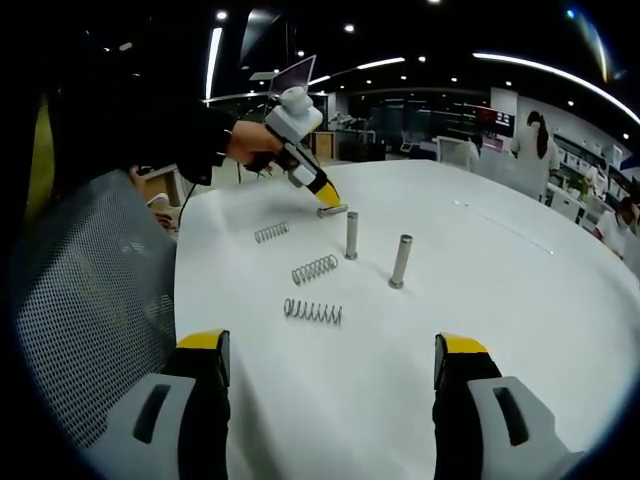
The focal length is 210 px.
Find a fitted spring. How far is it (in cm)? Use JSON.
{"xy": [281, 229], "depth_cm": 32.8}
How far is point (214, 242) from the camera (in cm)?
29.9
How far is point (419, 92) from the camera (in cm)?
382.1
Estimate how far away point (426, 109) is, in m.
3.874
